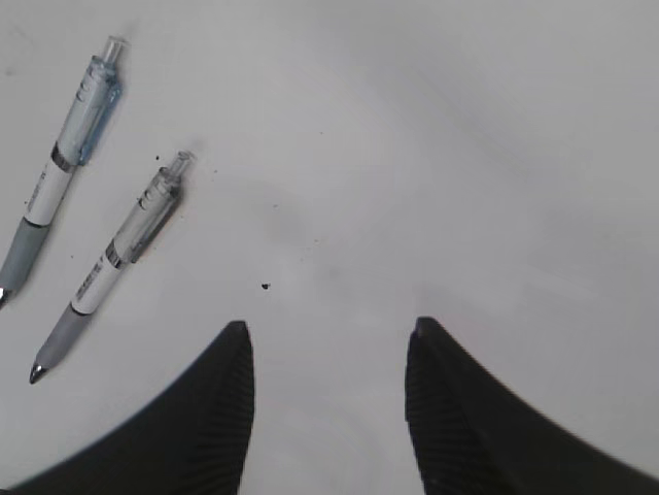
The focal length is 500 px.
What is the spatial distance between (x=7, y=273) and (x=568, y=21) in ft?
0.900

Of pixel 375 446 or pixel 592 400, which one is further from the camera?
pixel 375 446

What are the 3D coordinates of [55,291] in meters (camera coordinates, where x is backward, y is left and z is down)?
(-0.258, 0.140, 0.032)

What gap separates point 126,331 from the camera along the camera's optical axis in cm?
25.6

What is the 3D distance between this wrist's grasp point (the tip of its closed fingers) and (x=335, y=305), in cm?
11.4

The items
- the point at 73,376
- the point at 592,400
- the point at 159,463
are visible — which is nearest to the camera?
the point at 159,463

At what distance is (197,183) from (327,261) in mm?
70

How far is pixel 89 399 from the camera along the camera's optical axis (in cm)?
26.9

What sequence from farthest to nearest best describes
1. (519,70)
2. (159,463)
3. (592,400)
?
(592,400), (519,70), (159,463)

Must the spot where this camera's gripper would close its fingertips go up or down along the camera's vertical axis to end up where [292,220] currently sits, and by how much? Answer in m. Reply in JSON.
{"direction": "up", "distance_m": 0.029}

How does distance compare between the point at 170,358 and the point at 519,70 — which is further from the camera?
the point at 170,358

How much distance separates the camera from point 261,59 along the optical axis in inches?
8.53

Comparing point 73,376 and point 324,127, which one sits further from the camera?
point 73,376

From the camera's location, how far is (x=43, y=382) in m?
0.271

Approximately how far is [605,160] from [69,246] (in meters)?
0.246

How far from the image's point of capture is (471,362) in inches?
3.78

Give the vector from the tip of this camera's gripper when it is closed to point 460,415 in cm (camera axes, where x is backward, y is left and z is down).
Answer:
(4.1, -2.1, 0.4)

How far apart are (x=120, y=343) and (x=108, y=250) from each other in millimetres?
53

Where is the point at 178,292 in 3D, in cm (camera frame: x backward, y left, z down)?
(-24.7, 7.4, 3.1)

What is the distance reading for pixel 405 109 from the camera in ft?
0.692

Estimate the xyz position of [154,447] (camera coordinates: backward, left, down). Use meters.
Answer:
(-0.070, 0.024, 0.030)

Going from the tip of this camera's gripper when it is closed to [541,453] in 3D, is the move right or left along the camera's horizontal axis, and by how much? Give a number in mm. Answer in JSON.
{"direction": "right", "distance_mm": 29}

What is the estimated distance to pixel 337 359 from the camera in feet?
0.788

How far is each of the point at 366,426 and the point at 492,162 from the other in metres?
0.137

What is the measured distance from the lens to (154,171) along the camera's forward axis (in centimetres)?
23.6

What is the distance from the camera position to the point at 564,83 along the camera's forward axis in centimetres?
19.9

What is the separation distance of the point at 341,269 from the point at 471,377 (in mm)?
143
